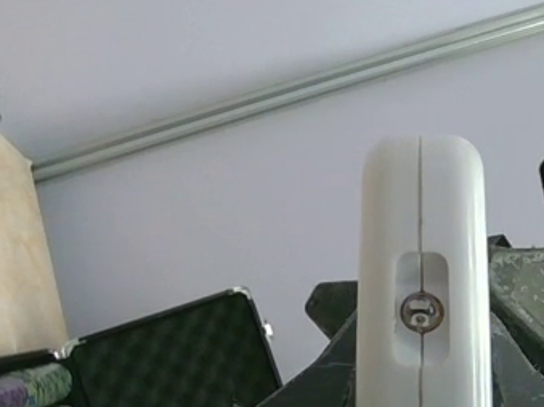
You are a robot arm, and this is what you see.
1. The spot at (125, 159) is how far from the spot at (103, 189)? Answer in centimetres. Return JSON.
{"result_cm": 5.5}
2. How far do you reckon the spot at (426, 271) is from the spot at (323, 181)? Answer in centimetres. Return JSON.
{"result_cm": 94.2}
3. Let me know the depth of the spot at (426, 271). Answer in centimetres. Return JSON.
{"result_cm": 8.8}
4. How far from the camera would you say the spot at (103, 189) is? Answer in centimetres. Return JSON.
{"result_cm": 107.2}
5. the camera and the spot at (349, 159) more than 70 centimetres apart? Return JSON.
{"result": true}
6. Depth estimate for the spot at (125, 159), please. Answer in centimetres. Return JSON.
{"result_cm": 108.6}
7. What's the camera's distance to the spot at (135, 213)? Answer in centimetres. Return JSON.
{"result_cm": 104.8}
